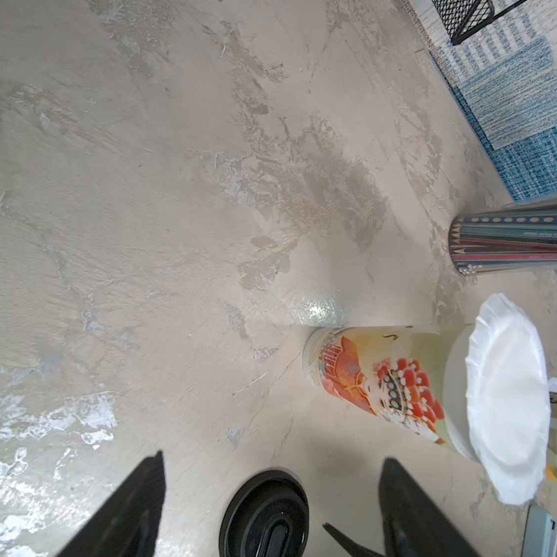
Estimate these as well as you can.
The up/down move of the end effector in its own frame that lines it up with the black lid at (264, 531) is 204 mm down.
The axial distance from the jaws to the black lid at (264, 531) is 98 mm.
